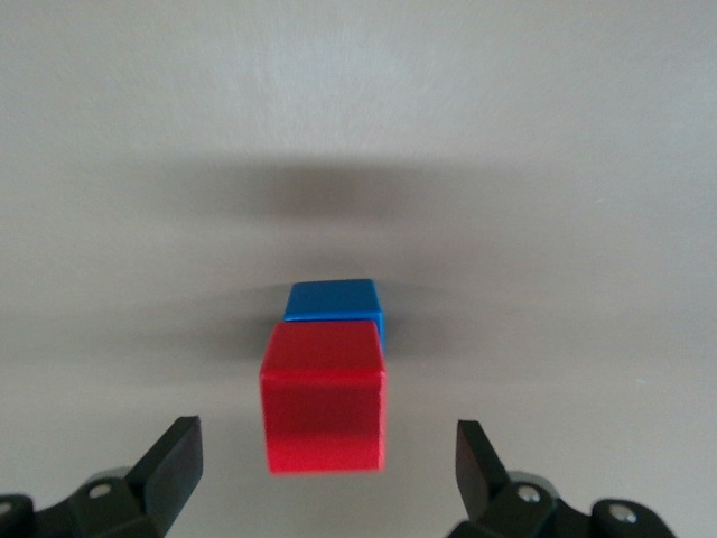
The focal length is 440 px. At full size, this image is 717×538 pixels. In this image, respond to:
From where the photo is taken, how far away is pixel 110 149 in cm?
22.9

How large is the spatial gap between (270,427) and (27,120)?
7.96 inches

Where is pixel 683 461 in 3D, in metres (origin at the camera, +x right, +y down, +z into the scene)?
(0.236, 0.139, 0.314)

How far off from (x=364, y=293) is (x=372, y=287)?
0.038 ft

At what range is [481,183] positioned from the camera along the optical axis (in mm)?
245

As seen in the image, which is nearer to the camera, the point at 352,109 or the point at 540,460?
the point at 352,109

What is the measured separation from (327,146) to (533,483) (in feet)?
0.609

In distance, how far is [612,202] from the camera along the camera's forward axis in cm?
25.3

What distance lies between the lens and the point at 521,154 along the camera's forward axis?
0.242 metres

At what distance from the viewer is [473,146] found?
9.41 inches

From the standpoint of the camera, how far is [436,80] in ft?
0.746

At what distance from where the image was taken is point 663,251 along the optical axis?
26.4 centimetres

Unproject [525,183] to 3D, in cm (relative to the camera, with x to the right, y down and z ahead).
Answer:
(9.4, -5.0, 24.7)

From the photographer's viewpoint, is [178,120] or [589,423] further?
[589,423]

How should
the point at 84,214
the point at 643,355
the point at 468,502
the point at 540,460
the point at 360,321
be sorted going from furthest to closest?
the point at 540,460 > the point at 643,355 > the point at 84,214 > the point at 360,321 > the point at 468,502

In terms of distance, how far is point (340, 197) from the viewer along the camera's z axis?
0.798 ft

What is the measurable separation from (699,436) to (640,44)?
270 mm
